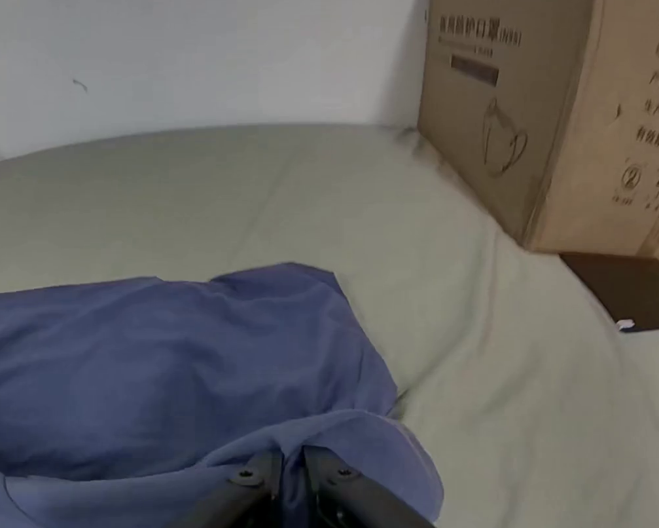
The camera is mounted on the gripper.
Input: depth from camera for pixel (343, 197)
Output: 57.6 cm
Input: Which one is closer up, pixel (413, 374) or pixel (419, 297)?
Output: Pixel (413, 374)
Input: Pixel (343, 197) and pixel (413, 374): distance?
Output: 33.4 cm
